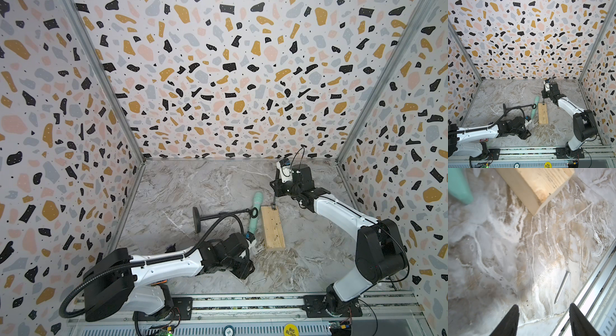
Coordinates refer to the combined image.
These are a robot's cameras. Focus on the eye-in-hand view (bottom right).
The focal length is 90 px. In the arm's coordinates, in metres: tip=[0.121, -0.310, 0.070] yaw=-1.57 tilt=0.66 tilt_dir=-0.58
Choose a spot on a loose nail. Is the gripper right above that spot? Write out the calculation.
Loose nail: at (562, 287)
Going straight down, the gripper lands at: (529, 292)
Gap right in the picture ≈ 0.059 m
Gap up in the picture ≈ 0.001 m
Picture right, in the arm's axes = (cos(yaw), sin(yaw)) = (cos(-1.57), sin(-1.57)) = (0.001, -1.000)
Picture up, in the arm's axes = (-sin(yaw), cos(yaw)) = (1.000, 0.001)
Move = gap right × picture right + gap up × picture up = 0.059 × (0.001, -1.000) + 0.001 × (1.000, 0.001) = (0.001, -0.059) m
Target = tip + move = (0.121, -0.310) + (0.001, -0.059) = (0.122, -0.369) m
Length of the move = √(0.001² + (-0.059)²) = 0.059 m
Lined up (within 0.02 m)? 0.059 ≥ 0.02, so no
